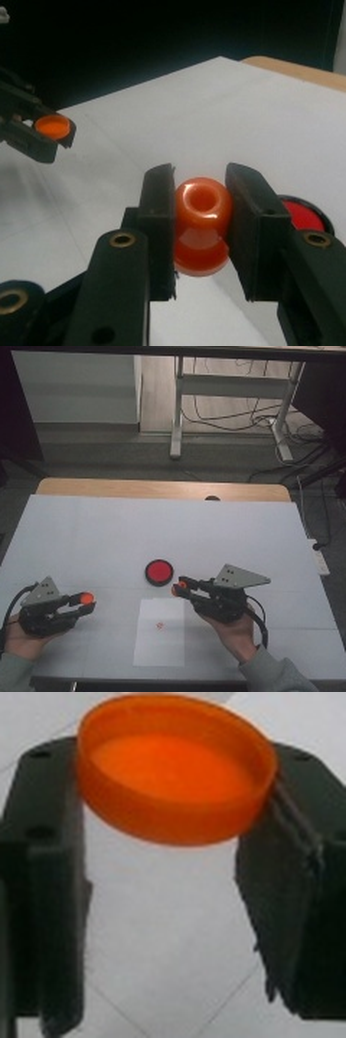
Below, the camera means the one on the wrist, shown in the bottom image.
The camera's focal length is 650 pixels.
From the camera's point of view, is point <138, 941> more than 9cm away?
yes
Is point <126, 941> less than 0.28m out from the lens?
yes
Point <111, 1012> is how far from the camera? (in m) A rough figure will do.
approx. 0.15m
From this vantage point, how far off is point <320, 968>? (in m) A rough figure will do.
approx. 0.09m
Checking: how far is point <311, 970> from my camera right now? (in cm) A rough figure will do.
approx. 9cm
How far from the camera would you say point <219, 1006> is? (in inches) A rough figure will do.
approx. 6in
